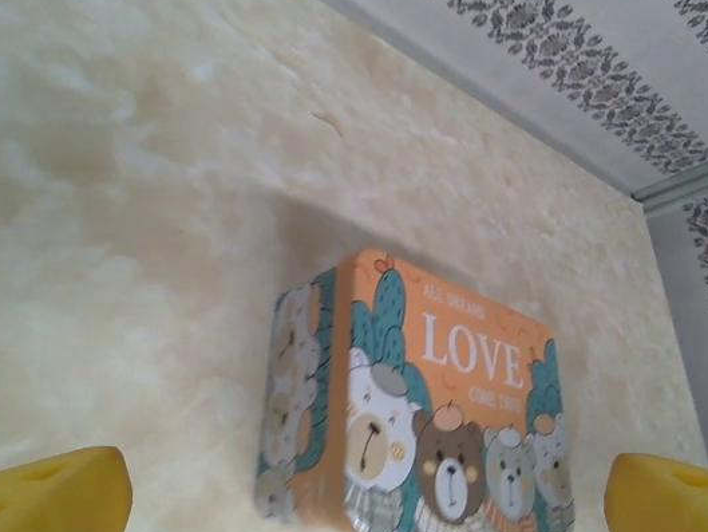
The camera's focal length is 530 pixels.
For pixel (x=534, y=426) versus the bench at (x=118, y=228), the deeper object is pixel (x=534, y=426).
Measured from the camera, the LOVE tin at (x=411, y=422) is 0.239 meters away.
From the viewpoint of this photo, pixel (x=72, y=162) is 0.253 meters away.
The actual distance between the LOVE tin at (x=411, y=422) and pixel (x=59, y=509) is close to 0.182 meters.
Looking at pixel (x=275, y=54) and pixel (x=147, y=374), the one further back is pixel (x=275, y=54).
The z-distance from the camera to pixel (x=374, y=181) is 0.392 meters.
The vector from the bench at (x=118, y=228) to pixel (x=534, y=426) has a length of 0.250 meters.
